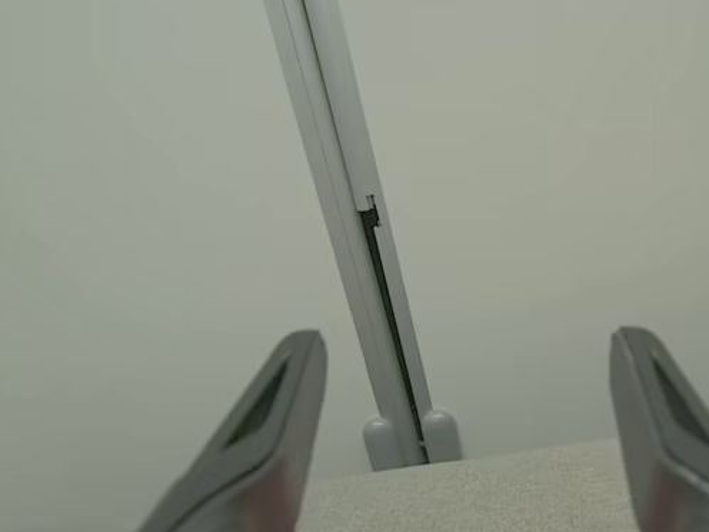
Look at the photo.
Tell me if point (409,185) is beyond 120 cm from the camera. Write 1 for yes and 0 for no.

0

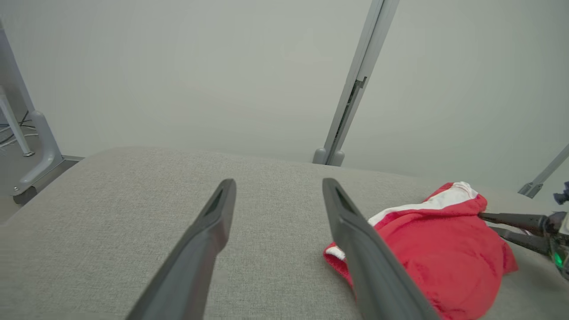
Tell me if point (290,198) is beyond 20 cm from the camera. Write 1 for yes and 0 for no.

1

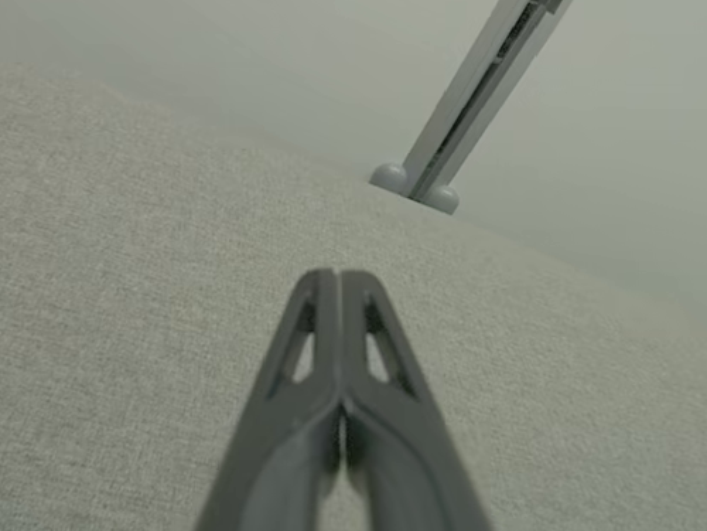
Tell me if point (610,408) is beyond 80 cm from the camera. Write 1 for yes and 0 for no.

0

